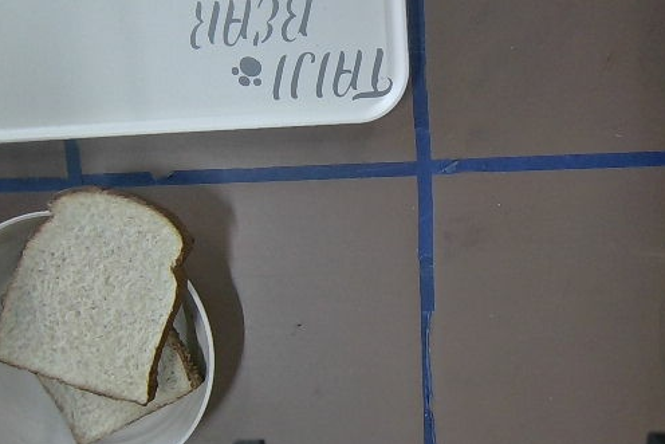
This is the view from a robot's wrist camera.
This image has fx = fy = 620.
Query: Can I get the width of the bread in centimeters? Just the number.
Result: 10.2
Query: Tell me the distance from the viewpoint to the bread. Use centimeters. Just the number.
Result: 40.2
